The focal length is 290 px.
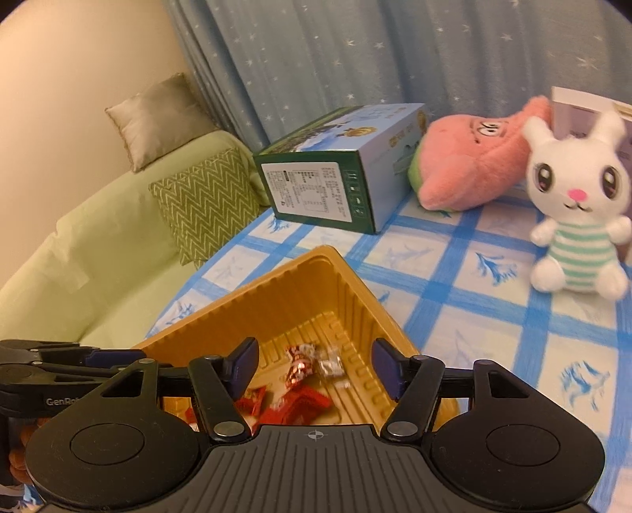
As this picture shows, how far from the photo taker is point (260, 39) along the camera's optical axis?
0.809 m

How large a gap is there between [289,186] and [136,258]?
99.0 cm

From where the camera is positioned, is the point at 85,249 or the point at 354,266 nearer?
the point at 354,266

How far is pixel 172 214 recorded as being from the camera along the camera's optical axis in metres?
1.042

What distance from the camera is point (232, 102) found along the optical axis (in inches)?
44.32

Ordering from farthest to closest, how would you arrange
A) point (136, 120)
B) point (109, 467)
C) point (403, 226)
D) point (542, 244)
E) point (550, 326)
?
point (136, 120) > point (403, 226) > point (542, 244) > point (550, 326) > point (109, 467)

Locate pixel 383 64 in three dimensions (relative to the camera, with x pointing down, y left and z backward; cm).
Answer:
(-48.1, -15.7, -54.7)

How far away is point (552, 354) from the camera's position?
200mm

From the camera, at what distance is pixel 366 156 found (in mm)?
344

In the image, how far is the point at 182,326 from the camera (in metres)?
0.288

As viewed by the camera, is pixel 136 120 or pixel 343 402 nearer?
pixel 343 402

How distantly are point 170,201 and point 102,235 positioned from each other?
13.88 inches

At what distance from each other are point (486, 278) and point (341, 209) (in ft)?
0.716

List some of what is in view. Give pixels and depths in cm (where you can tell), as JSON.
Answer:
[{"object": "orange ribbed plastic tray", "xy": [300, 284], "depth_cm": 30.6}, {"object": "red-and-silver candy", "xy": [298, 365], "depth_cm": 27.0}, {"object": "white bunny plush", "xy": [577, 213]}, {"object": "green printed box", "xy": [340, 178], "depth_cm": 37.3}, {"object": "pink plush", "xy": [474, 162], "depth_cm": 31.1}]

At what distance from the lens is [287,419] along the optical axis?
222 millimetres

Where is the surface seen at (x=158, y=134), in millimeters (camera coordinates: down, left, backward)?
(-608, 690, -1063)

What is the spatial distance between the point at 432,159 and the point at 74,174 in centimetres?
148.8

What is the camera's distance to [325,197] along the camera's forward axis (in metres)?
0.416
